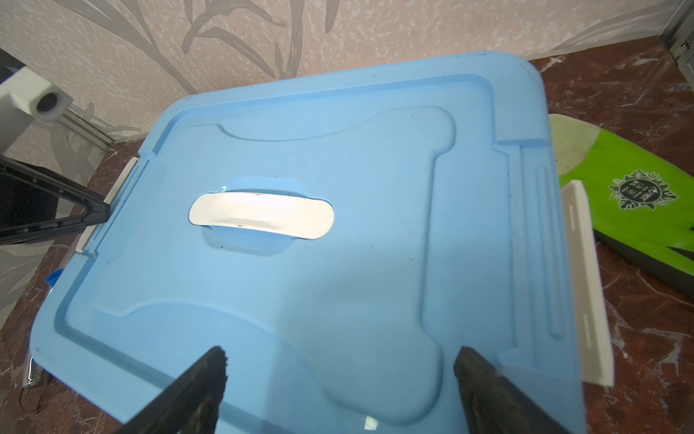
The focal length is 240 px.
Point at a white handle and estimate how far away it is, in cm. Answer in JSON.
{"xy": [300, 217], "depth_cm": 14.9}
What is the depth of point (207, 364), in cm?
8.3
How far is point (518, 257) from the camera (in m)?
0.106
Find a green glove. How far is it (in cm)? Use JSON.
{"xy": [615, 163], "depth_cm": 25.6}
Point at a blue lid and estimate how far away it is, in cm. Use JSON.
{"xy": [341, 318], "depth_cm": 11.8}
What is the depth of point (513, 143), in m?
0.126
